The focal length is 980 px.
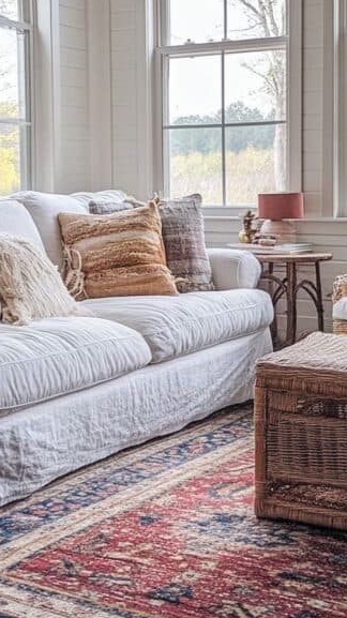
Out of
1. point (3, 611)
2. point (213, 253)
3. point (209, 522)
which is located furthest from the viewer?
point (213, 253)

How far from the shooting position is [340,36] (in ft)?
16.9

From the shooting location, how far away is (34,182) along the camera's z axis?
5.47 meters

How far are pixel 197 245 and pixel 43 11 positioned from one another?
1.83 m

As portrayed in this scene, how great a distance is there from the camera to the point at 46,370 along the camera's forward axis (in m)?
3.04

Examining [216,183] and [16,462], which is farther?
[216,183]

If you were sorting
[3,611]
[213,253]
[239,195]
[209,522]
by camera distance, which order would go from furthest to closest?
1. [239,195]
2. [213,253]
3. [209,522]
4. [3,611]

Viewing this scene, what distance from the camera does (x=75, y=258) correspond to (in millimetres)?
4263

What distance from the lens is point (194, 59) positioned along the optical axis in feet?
18.5

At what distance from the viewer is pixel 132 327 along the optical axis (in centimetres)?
372

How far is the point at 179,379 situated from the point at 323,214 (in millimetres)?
1769

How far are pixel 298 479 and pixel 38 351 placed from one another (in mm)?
875

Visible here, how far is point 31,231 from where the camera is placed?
4119 mm

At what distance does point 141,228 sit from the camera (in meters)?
4.36

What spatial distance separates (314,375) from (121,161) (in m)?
3.32

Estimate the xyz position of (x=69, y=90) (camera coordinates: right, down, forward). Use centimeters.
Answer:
(-61, -128, 565)

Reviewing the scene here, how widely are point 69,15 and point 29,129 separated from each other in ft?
2.47

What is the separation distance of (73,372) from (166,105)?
297 cm

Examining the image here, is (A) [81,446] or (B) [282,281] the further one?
(B) [282,281]

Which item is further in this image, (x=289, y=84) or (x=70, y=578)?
(x=289, y=84)

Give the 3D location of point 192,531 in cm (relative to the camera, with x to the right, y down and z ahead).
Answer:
(5, 62, 280)

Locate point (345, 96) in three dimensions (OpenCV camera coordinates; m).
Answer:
(0.92, -1.13, 5.19)

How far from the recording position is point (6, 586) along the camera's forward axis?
2.40 meters
